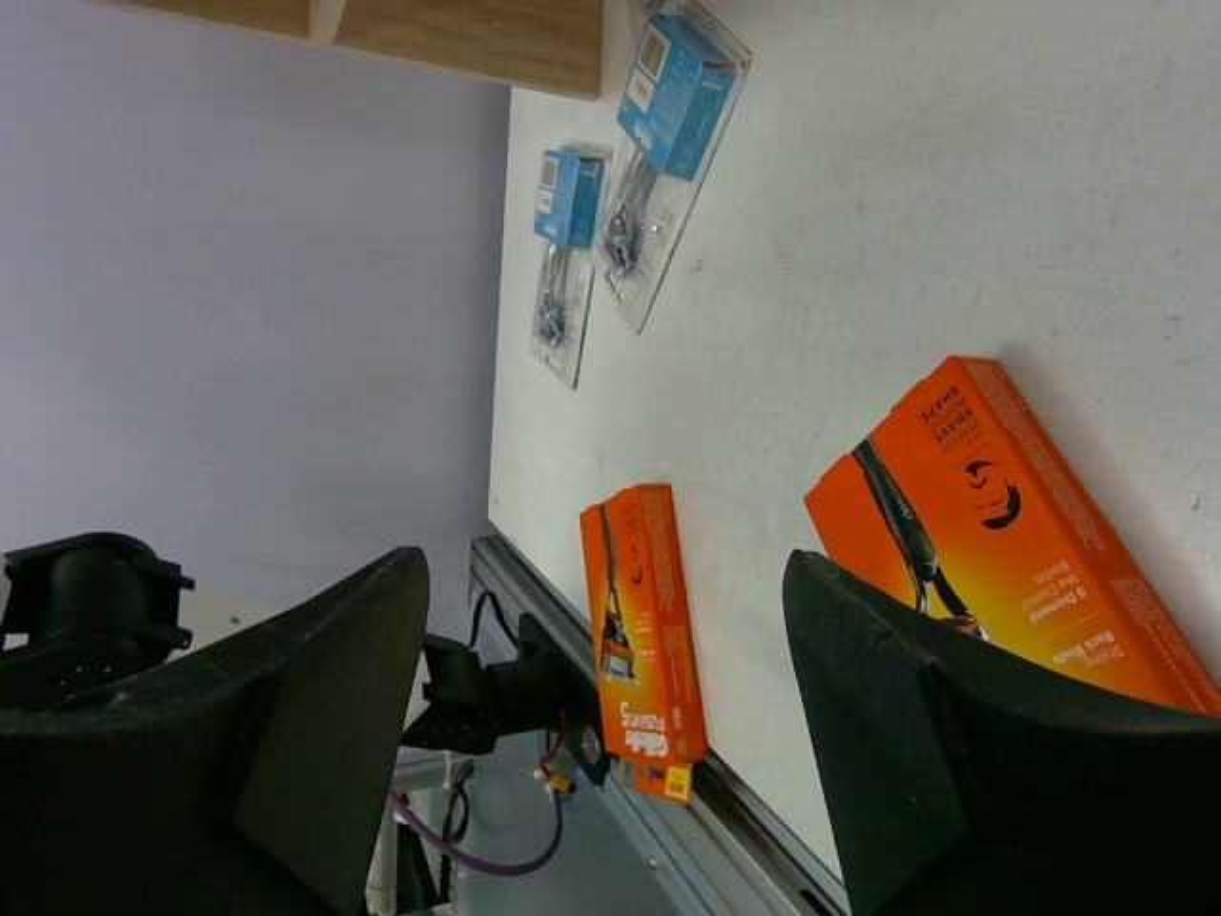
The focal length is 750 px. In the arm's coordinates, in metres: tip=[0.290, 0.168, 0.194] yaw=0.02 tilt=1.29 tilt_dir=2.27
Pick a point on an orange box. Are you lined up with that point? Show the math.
Orange box: pixel (630, 533)
Where the gripper would land if lowered straight down: (1164, 513)
Offset right in the picture ≈ -0.312 m
Offset up in the picture ≈ -0.040 m
Picture right, in the arm's axes = (cos(yaw), sin(yaw)) = (cos(0.02), sin(0.02)) = (1.000, 0.020)
Picture up, in the arm's axes = (-sin(yaw), cos(yaw)) = (-0.020, 1.000)
Move = offset right × picture right + offset up × picture up = -0.312 × (1.000, 0.020) + (-0.040) × (-0.020, 1.000) = (-0.311, -0.046) m
New position = tip + move = (0.290, 0.168) + (-0.311, -0.046) = (-0.021, 0.122) m
Length of the move = √((-0.311)² + (-0.046)²) = 0.314 m
Lined up (within 0.02 m)? 0.314 ≥ 0.02, so no
